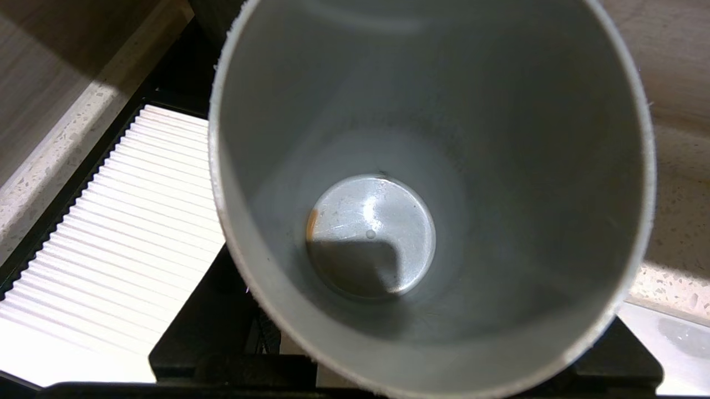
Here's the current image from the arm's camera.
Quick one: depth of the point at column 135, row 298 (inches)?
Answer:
I'd say 6 in.
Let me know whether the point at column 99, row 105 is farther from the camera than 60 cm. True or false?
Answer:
False
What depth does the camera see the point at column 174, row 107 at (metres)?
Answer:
It's 0.21 m away.
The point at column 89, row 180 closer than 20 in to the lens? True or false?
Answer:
True
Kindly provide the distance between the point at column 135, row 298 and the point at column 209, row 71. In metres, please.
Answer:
My estimate is 0.15 m.
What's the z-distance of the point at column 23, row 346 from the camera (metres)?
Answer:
The depth is 0.15 m.
